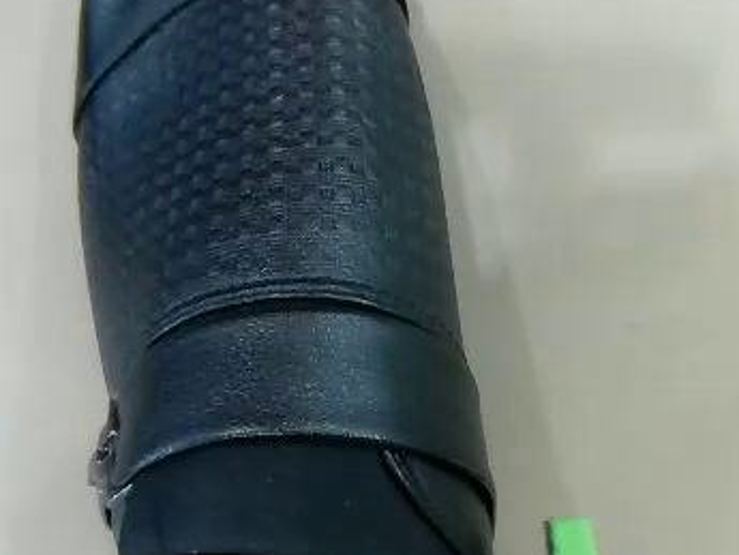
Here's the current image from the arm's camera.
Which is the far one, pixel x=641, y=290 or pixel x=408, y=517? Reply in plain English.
Of pixel x=641, y=290 and pixel x=408, y=517, the more distant from the viewpoint is pixel x=641, y=290.
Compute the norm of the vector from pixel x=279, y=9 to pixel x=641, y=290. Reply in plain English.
Pixel x=279, y=9 and pixel x=641, y=290 sit about 0.114 meters from each other.
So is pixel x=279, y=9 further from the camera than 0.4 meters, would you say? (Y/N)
N
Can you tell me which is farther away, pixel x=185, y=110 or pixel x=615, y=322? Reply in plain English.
Looking at pixel x=185, y=110 and pixel x=615, y=322, the one further back is pixel x=615, y=322.
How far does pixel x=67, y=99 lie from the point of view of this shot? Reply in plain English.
Pixel x=67, y=99 lies at roughly 0.207 meters from the camera.
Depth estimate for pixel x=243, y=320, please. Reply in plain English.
In camera coordinates, pixel x=243, y=320 has a depth of 0.127 meters.
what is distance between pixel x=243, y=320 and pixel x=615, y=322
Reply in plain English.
The distance of pixel x=243, y=320 from pixel x=615, y=322 is about 0.111 meters.
